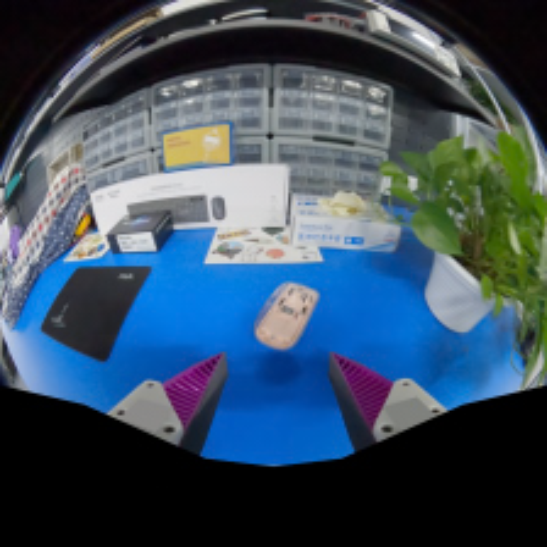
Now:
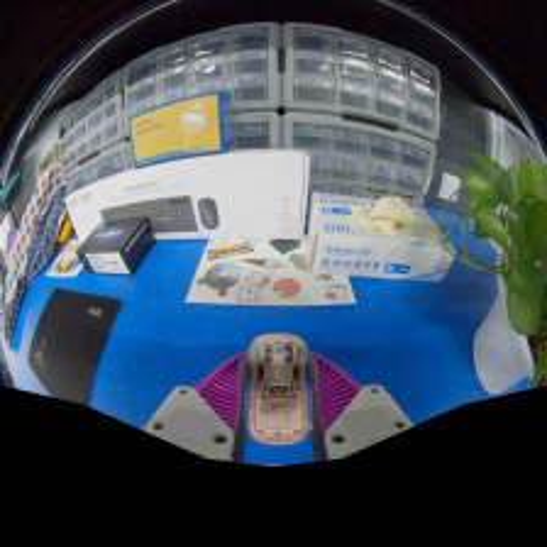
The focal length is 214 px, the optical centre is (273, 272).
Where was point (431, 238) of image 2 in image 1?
[378, 218]
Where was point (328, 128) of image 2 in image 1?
[303, 147]
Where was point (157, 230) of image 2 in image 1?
[176, 222]
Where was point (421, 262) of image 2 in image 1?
[372, 235]
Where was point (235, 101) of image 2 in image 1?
[238, 128]
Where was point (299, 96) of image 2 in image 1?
[283, 124]
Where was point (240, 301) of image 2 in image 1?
[243, 261]
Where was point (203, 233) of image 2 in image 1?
[213, 223]
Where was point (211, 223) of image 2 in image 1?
[219, 215]
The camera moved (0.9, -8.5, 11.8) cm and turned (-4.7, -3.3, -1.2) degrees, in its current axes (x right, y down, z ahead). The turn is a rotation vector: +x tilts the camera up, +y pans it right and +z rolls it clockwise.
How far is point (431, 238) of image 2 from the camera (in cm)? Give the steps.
In image 1: (378, 218)
Lens distortion: too large to triangulate
Estimated depth ≈ 24.2 cm
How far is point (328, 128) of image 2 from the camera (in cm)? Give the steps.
In image 1: (303, 147)
Lens distortion: too large to triangulate
Estimated depth ≈ 26.7 cm
